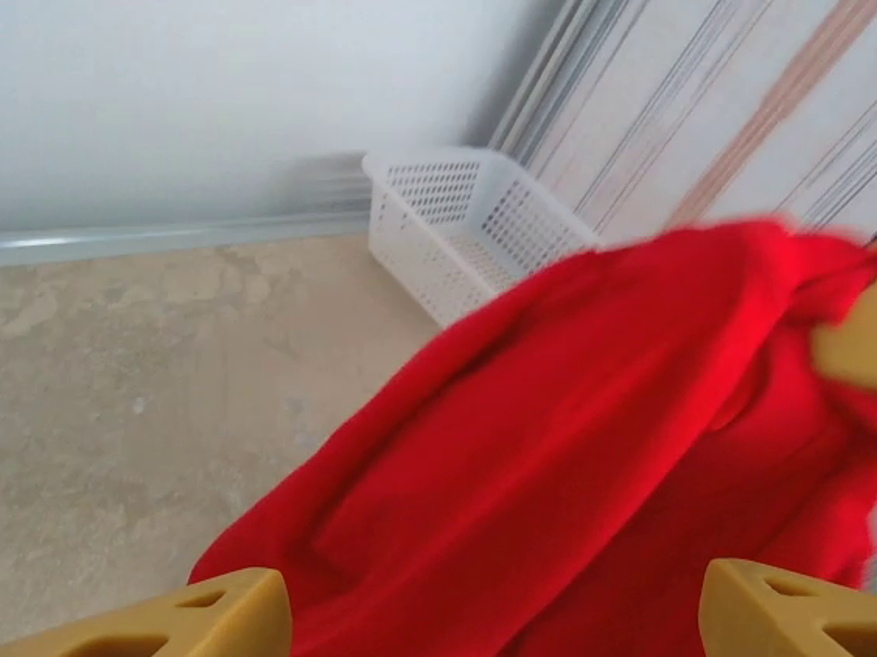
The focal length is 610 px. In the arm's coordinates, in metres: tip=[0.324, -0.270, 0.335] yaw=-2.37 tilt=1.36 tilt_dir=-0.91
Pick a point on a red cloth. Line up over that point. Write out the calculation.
Red cloth: pixel (513, 521)
Where the gripper would land: below the image
Gap right in the image ≈ 0.020 m
Gap up in the image ≈ 0.036 m
Image right, in the arm's axes = (cos(yaw), sin(yaw)) = (cos(-2.37), sin(-2.37)) = (-0.717, -0.697)
Image up, in the arm's axes = (-sin(yaw), cos(yaw)) = (0.697, -0.717)
Move = gap right × image right + gap up × image up = 0.020 × (-0.717, -0.697) + 0.036 × (0.697, -0.717) = (0.011, -0.040) m
Target = tip + move = (0.324, -0.270) + (0.011, -0.040) = (0.335, -0.310) m
Length of the move = √(0.011² + (-0.040)²) = 0.041 m
Lined up already (within 0.02 m)? 0.041 ≥ 0.02, so no
